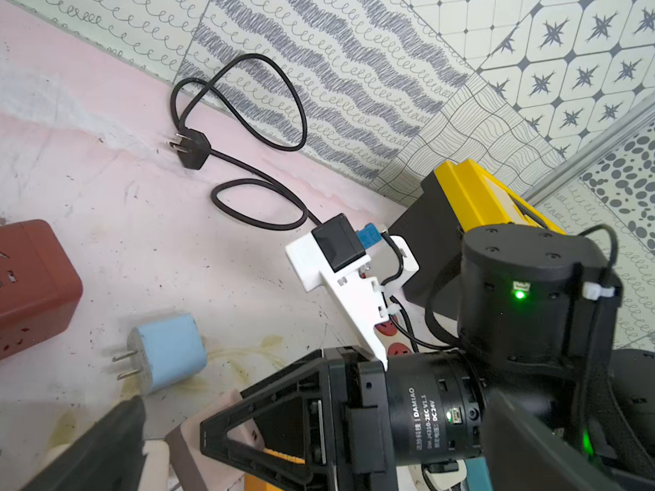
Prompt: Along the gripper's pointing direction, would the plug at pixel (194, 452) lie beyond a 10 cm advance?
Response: nope

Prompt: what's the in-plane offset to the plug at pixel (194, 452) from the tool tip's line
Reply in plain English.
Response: The move is 7.5 cm left and 13.2 cm down.

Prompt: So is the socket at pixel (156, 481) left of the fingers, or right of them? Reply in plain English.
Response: I'd say left.

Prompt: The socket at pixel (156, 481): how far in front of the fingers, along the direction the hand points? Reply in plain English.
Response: 4.1 cm from the fingertips.

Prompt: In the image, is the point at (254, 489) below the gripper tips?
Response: Yep.

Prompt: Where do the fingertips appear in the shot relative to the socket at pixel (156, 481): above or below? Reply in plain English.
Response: The fingertips appear above the socket at pixel (156, 481) in the shot.

